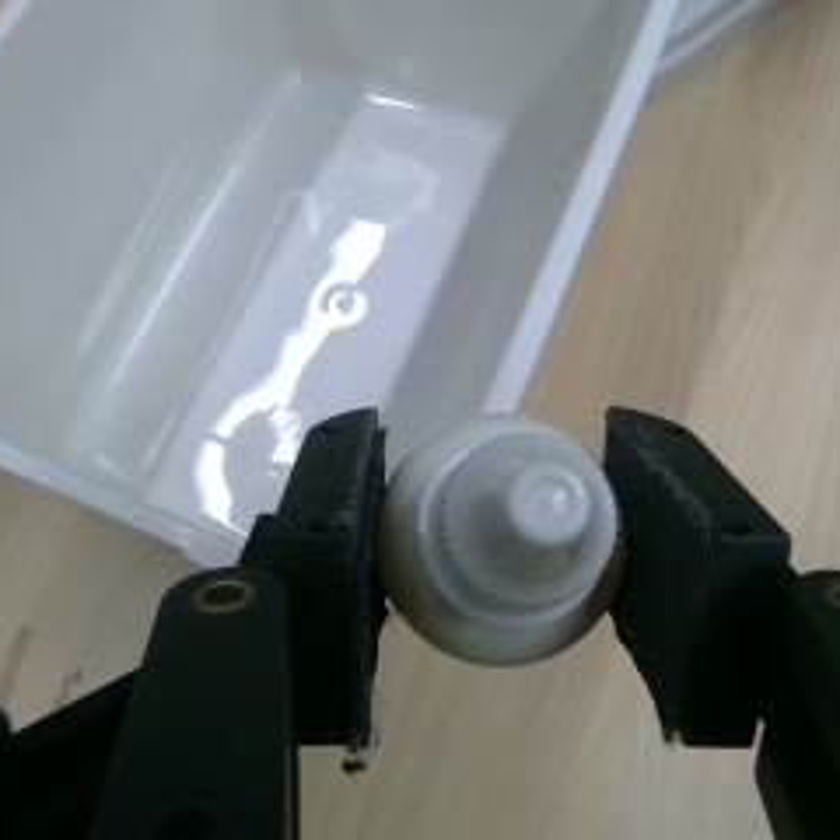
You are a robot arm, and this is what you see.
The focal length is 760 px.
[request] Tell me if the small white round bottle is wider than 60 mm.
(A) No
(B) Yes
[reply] (A)
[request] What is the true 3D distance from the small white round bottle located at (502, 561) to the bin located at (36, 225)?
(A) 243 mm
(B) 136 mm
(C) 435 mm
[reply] (A)
